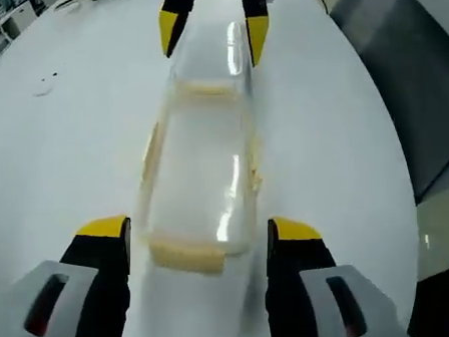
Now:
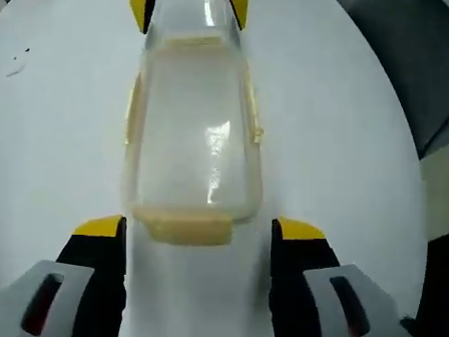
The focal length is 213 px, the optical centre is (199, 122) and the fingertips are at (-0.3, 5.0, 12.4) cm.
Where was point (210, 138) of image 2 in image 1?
[216, 183]
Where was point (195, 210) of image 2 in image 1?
[195, 243]
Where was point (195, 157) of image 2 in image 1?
[201, 199]
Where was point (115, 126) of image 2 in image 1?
[133, 163]
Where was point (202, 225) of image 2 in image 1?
[200, 255]
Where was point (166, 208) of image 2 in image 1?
[171, 238]
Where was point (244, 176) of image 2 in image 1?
[241, 218]
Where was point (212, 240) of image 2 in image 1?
[208, 269]
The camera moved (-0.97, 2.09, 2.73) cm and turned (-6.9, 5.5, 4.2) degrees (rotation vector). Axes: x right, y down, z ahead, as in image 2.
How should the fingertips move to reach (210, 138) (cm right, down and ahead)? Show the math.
Same point in image 1: (216, 183)
Lens distortion: too large to triangulate
Estimated depth ≈ 18.1 cm
Right of the camera = (x - centre x) * depth / focal length = (210 - 199) * 18.1 / 213 = 0.9 cm
Down from the camera = (y - centre y) * depth / focal length = (138 - 122) * 18.1 / 213 = 1.4 cm
Offset = (right, down, depth) - fingertips = (0.9, 1.4, 18.1) - (-0.3, 5.0, 12.4) = (1.2, -3.6, 5.7) cm
Between the fingers? no
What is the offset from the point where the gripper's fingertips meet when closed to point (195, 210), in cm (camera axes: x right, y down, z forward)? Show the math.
Same point in image 1: (195, 243)
Lens distortion: too large to triangulate
Estimated depth ≈ 15.4 cm
Right of the camera ≈ -0.3 cm
Down from the camera ≈ 6.8 cm
Offset = (right, down, depth) - fingertips = (-0.3, 6.8, 15.4) - (-0.3, 5.0, 12.4) = (0.0, 1.8, 3.0) cm
Between the fingers? no
